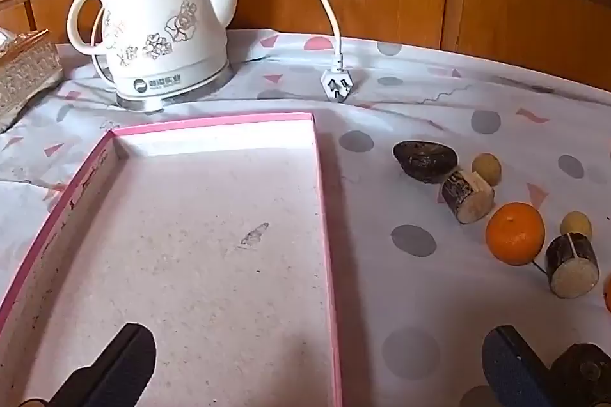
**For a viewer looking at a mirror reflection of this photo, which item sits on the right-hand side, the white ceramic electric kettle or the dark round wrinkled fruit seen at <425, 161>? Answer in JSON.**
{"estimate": "the white ceramic electric kettle"}

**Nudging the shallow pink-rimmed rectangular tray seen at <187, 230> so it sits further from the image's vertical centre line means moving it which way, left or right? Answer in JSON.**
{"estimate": "left"}

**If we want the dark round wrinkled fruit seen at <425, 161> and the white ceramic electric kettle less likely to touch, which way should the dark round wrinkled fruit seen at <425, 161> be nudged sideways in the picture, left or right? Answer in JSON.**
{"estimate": "right"}

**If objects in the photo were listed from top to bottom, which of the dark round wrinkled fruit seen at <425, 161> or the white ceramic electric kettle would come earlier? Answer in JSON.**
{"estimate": "the white ceramic electric kettle"}

